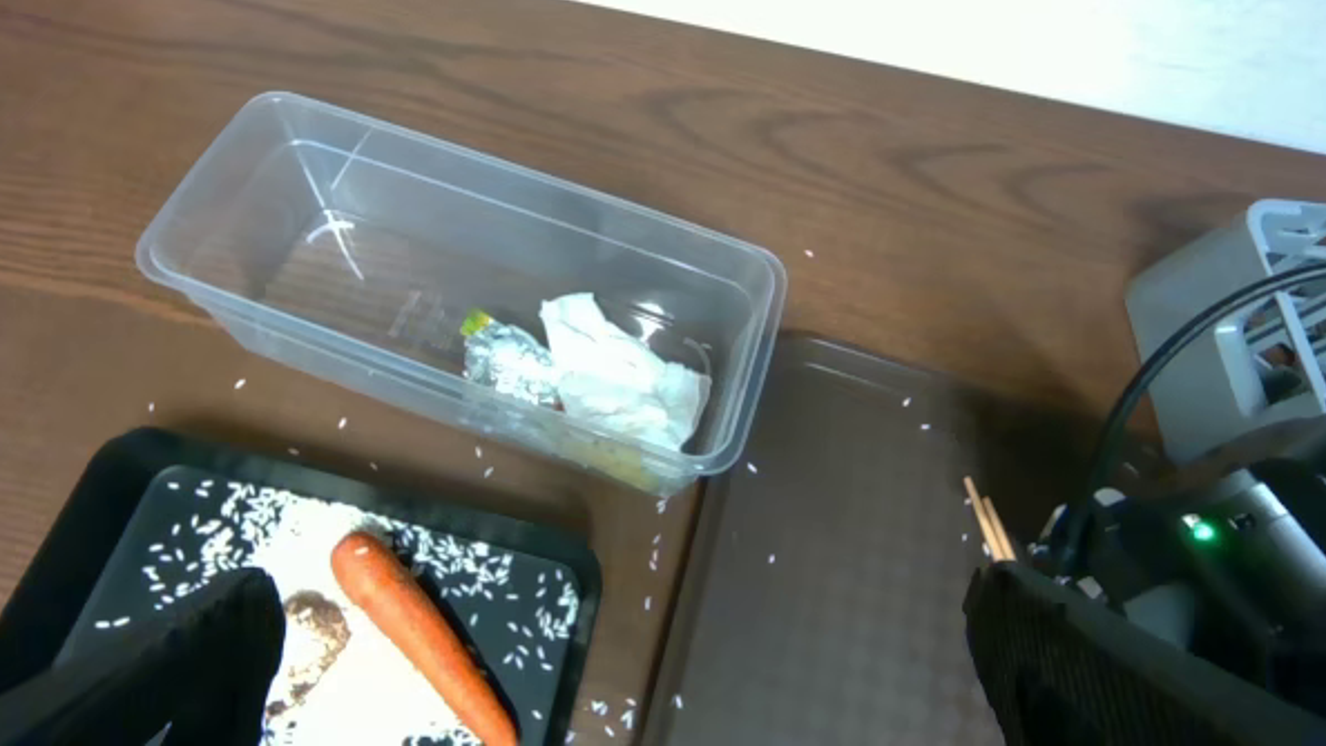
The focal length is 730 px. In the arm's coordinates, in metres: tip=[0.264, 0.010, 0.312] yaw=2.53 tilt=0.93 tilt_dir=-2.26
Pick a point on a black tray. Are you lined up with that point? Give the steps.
Black tray: pixel (79, 588)
Going straight down, the gripper lands at: (555, 685)
Gap right in the image ≈ -0.247 m
Gap up in the image ≈ 0.039 m
Image right, in the arm's axes = (cos(yaw), sin(yaw)) = (cos(2.53), sin(2.53)) = (-0.819, 0.574)
Image up, in the arm's axes = (-sin(yaw), cos(yaw)) = (-0.574, -0.819)
Move = gap right × image right + gap up × image up = -0.247 × (-0.819, 0.574) + 0.039 × (-0.574, -0.819) = (0.180, -0.174) m
New position = tip + move = (0.264, 0.010) + (0.180, -0.174) = (0.444, -0.164) m
Distance to move = √(0.180² + (-0.174)²) = 0.250 m
Lined up (within 0.02 m)? 0.250 ≥ 0.02, so no
